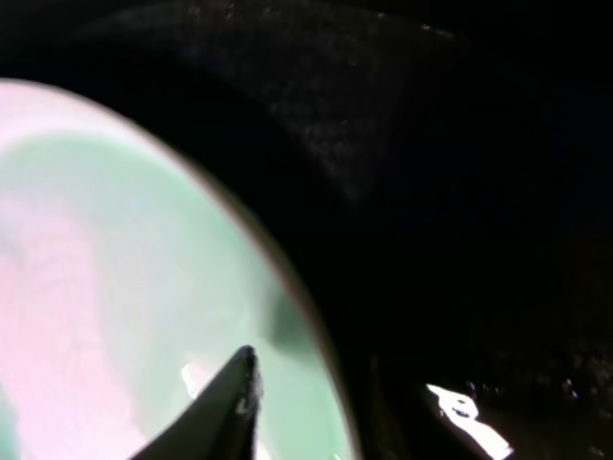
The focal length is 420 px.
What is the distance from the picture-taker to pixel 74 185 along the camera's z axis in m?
0.124

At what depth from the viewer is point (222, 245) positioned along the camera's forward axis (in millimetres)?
110

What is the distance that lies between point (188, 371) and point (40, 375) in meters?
0.067

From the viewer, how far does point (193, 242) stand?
113 mm

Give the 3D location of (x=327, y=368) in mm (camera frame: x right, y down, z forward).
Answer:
(5, 36, 107)

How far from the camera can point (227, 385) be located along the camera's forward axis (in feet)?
0.239

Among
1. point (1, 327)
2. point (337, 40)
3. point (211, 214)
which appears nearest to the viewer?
point (337, 40)

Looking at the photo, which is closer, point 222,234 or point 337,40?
point 337,40

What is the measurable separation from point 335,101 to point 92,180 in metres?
0.077

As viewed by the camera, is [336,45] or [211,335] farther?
[211,335]

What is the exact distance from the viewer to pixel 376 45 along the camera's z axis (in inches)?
3.35

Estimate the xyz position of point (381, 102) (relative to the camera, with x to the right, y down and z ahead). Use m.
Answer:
(0.016, -0.027, 0.088)

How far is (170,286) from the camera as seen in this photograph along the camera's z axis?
11.9cm

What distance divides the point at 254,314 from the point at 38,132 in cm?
8.7

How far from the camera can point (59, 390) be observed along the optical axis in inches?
5.74

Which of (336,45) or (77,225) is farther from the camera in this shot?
(77,225)

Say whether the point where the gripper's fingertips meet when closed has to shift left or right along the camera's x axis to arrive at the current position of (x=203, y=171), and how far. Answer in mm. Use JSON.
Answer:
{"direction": "left", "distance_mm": 26}

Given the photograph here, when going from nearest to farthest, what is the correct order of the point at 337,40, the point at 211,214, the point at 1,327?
the point at 337,40, the point at 211,214, the point at 1,327

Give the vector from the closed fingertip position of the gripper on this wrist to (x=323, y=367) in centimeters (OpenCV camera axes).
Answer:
(0.5, 0.1, 1.2)

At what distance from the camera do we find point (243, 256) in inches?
4.29

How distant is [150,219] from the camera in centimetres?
11.7

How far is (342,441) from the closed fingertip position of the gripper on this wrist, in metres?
0.028

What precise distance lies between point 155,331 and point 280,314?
1.68 inches

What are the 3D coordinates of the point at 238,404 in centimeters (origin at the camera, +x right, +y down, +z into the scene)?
(-1.2, 3.1, 7.3)

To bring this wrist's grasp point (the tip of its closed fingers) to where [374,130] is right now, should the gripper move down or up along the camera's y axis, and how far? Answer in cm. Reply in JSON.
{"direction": "up", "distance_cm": 5.6}

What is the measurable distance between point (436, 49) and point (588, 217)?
44 millimetres

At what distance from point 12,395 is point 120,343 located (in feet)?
0.217
